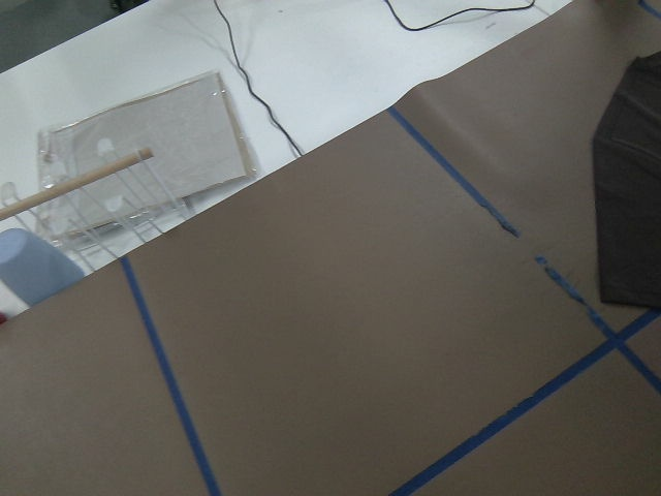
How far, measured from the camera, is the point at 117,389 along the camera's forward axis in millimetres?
522

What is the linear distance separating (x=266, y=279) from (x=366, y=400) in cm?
18.0

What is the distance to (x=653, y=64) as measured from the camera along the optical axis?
63.5 centimetres

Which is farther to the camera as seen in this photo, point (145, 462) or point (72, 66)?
point (72, 66)

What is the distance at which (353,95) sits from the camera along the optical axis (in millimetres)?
834

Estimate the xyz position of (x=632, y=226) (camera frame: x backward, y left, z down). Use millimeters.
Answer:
(-530, -333, -27)

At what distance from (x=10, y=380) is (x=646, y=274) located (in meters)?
0.71

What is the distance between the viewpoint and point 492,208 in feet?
1.86

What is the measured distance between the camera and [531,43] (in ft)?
2.26

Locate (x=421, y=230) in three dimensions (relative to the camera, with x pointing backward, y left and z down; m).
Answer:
(-0.565, -0.107, -0.023)

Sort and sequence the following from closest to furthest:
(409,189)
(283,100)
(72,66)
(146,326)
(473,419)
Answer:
(473,419) < (146,326) < (409,189) < (283,100) < (72,66)

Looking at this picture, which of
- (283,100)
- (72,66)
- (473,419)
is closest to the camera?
(473,419)

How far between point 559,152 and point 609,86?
13.4 cm

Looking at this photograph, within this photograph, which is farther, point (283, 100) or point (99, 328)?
point (283, 100)

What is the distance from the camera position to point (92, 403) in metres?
0.52

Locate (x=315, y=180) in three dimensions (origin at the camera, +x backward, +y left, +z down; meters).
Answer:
(-0.623, 0.020, -0.092)

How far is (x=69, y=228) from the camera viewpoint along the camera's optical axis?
0.72 m

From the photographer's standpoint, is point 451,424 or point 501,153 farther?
point 501,153

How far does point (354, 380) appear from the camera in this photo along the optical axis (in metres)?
0.49

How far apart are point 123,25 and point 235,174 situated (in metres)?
0.53

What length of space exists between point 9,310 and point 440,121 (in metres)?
0.66

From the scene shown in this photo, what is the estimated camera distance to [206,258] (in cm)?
58.8

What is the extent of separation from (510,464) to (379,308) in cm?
19.3
